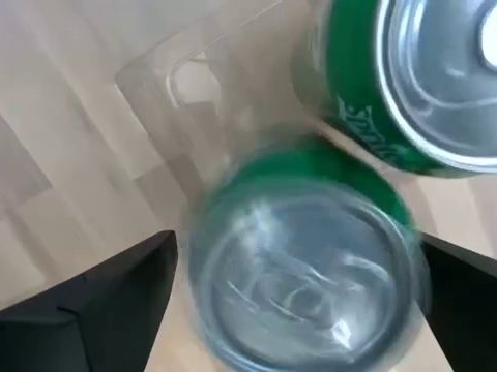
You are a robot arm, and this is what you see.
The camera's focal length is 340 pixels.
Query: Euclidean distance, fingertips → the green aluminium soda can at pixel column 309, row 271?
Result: 2.6 cm
